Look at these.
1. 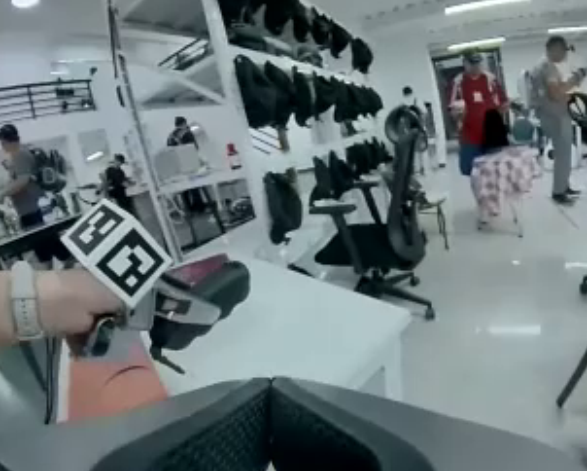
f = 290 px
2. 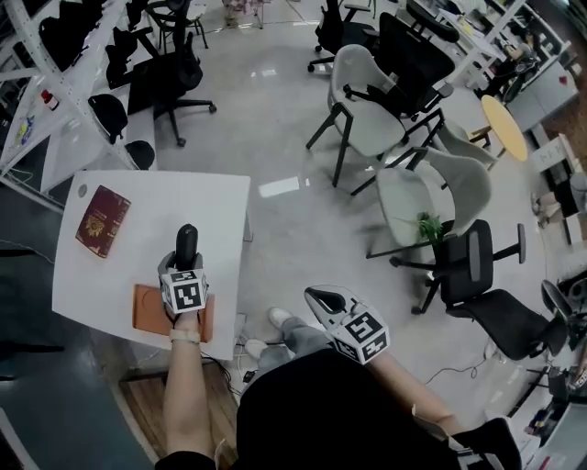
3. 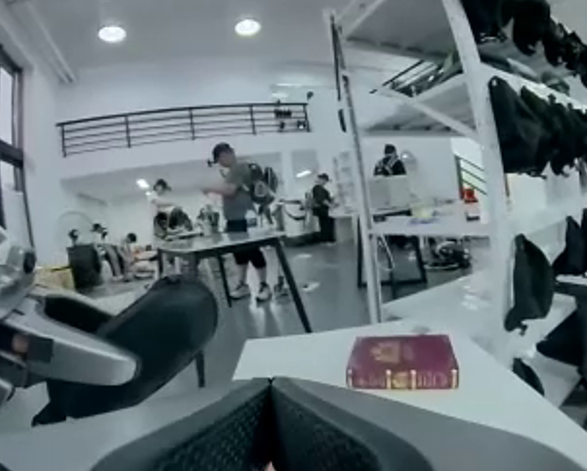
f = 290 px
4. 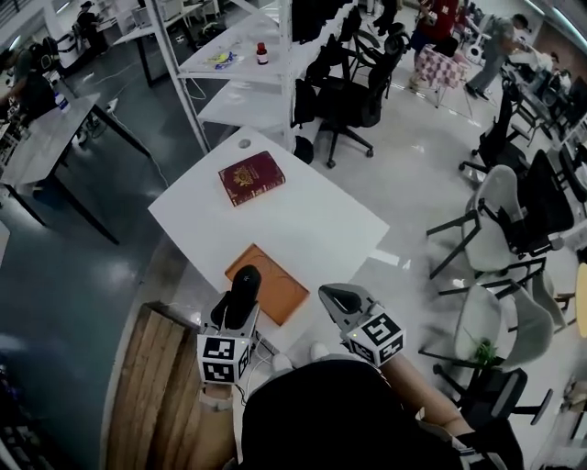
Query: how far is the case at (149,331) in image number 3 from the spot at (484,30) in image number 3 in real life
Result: 1028 millimeters
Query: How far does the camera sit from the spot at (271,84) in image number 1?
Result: 964 millimeters
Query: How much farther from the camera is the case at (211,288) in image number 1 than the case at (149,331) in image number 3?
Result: 190 millimeters
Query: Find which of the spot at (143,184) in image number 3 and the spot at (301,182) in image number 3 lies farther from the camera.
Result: The spot at (301,182) in image number 3
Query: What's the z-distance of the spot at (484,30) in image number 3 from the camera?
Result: 651 millimeters
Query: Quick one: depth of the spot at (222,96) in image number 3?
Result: 5596 millimeters
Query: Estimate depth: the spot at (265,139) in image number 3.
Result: 5829 millimeters
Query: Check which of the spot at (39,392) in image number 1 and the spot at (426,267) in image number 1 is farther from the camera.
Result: The spot at (426,267) in image number 1
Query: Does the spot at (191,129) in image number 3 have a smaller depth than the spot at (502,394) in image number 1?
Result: No
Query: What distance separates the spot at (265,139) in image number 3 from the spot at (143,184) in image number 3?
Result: 2584 millimeters
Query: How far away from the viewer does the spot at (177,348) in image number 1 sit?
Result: 369 millimeters
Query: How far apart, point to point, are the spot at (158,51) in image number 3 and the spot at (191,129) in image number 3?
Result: 1868 millimeters
